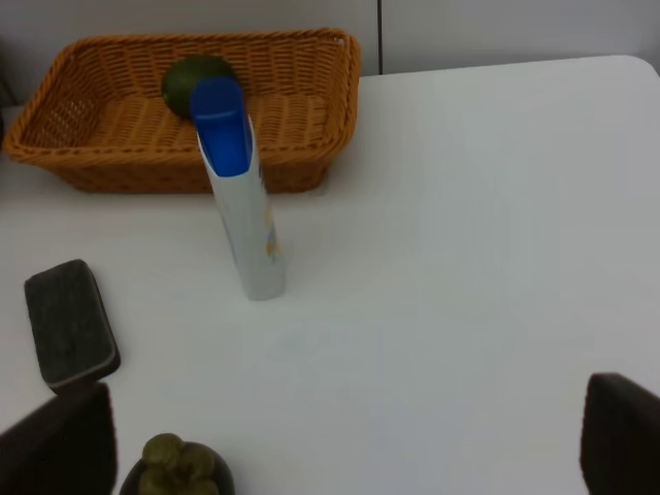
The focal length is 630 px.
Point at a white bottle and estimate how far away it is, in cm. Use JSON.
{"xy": [225, 133], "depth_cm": 35.8}
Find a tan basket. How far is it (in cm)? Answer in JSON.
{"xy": [97, 126], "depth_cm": 62.9}
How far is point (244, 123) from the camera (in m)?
0.367
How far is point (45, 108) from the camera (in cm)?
56.3
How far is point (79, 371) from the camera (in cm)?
41.7
